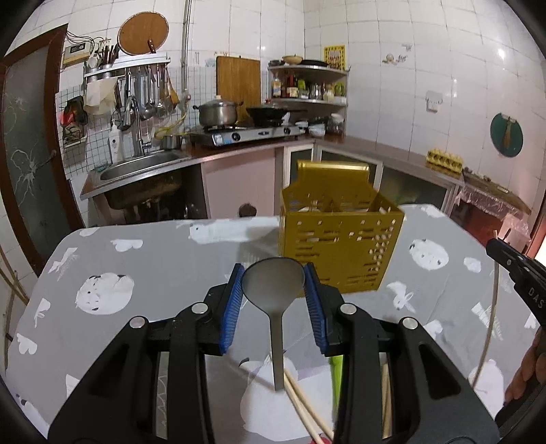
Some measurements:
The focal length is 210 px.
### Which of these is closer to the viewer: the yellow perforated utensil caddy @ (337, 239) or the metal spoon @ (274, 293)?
The metal spoon

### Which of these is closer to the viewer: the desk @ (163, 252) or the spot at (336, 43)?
The desk @ (163, 252)

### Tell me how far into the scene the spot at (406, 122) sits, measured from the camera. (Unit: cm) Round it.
138 centimetres

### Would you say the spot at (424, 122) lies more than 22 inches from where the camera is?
Yes

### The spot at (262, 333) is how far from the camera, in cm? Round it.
22 centimetres

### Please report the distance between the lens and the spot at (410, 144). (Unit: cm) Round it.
143 centimetres

